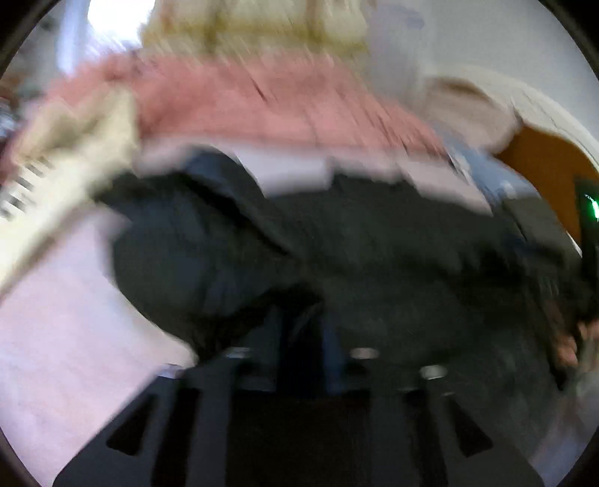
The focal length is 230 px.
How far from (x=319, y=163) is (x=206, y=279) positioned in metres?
0.360

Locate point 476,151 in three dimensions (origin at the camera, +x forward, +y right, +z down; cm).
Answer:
(59.6, 65.0, -35.5)

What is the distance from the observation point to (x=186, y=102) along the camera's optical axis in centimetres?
43.2

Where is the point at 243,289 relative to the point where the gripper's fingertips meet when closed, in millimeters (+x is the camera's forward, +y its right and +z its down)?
(42, -42, -4)

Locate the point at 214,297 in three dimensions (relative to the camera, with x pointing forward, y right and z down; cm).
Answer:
(16.1, -6.2, 3.6)

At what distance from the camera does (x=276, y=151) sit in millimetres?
448

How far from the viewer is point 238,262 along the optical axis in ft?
0.610

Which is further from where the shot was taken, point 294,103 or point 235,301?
point 294,103

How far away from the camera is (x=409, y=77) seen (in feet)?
3.335

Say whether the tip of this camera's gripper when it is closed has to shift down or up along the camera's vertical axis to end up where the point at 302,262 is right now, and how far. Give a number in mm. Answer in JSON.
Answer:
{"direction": "up", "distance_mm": 23}

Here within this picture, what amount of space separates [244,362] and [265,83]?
2.182 feet

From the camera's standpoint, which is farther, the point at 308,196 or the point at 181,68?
the point at 181,68

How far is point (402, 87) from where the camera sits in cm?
106.4

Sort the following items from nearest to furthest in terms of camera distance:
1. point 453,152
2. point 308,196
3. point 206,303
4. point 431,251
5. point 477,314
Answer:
1. point 206,303
2. point 477,314
3. point 431,251
4. point 308,196
5. point 453,152

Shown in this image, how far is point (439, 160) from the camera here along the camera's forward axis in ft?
1.891

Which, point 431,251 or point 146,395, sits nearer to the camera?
point 146,395

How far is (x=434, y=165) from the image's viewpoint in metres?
0.603

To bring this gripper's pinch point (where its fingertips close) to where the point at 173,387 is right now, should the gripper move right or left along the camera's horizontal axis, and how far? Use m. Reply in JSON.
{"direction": "left", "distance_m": 0.037}

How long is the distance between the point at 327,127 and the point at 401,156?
232 millimetres

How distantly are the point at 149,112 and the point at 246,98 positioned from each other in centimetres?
25.1

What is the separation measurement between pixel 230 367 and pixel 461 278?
0.280 meters

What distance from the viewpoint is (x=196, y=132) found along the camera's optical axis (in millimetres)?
435

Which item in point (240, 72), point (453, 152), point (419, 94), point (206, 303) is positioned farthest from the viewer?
point (419, 94)

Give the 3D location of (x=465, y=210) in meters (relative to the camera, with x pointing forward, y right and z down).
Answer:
(0.346, 0.315, -0.073)

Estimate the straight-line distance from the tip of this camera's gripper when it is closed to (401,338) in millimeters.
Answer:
99

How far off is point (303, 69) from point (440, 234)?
60.9 centimetres

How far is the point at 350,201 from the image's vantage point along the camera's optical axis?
307mm
